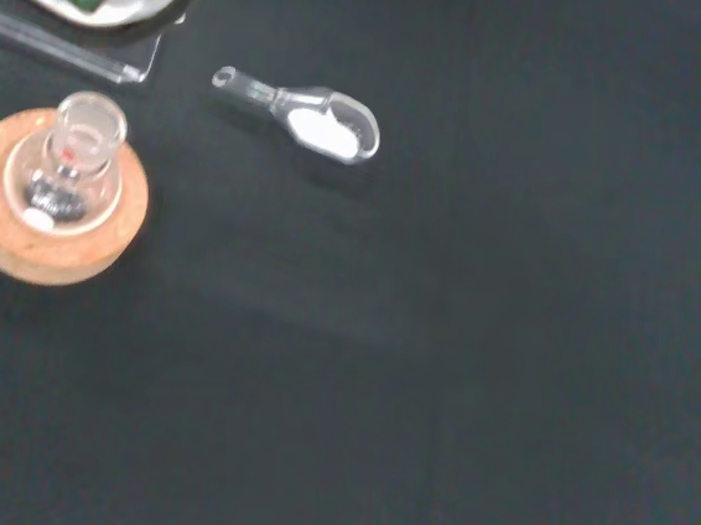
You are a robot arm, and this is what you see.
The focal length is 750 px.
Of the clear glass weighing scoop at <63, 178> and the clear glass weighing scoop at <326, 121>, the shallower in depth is the clear glass weighing scoop at <63, 178>.
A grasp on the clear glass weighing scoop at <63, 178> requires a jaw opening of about 2 inches.
